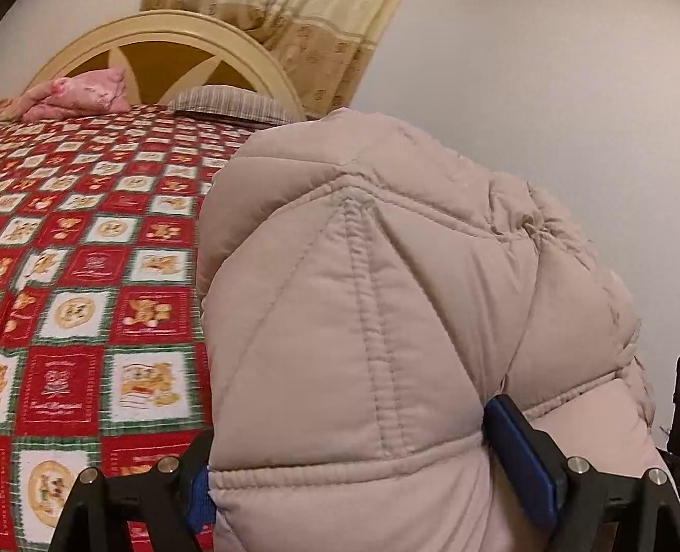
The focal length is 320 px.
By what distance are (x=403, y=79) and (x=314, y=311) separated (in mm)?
2236

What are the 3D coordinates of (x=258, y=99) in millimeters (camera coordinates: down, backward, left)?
(-845, -1308, 405)

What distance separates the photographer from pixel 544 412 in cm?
9.5

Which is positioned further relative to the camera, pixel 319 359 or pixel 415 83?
pixel 415 83

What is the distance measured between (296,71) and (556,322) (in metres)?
1.924

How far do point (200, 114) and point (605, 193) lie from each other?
5.750ft

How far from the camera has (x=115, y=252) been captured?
34.6 centimetres

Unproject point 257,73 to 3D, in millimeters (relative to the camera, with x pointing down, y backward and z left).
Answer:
(-1125, -1445, 480)

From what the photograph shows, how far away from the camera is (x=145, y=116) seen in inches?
40.24

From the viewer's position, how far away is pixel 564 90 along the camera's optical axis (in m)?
1.013

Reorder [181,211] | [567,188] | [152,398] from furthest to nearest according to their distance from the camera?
[567,188]
[181,211]
[152,398]

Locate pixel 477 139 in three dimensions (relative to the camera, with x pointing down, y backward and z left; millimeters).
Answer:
(-759, -1481, -716)

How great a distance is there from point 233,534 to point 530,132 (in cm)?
165.7

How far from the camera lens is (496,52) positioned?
4.316 feet

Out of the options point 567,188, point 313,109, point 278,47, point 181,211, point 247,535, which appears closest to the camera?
point 247,535

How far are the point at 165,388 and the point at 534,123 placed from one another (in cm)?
165.2

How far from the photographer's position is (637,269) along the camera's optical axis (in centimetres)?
79.8

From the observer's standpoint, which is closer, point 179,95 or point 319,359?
point 319,359

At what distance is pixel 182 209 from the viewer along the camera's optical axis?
0.506 meters

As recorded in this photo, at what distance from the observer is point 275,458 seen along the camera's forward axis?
71 mm

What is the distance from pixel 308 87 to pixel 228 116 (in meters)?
0.631

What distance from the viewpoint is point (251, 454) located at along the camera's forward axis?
72 millimetres
